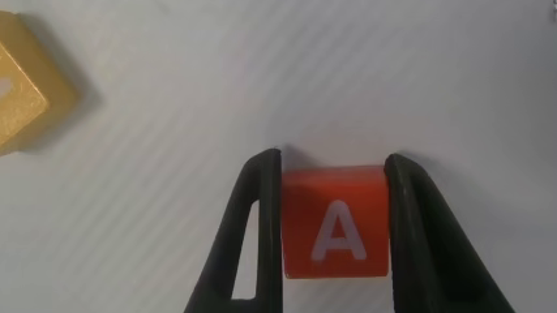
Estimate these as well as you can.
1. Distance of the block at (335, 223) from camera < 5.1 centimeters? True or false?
False
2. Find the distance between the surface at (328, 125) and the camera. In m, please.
That's 0.126 meters.
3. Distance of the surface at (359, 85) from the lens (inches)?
I'd say 4.8 inches.
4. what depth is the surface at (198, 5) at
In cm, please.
12.2 centimeters from the camera.
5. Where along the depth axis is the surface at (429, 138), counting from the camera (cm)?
It's about 12.4 centimeters away.
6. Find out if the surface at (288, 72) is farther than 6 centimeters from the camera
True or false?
True
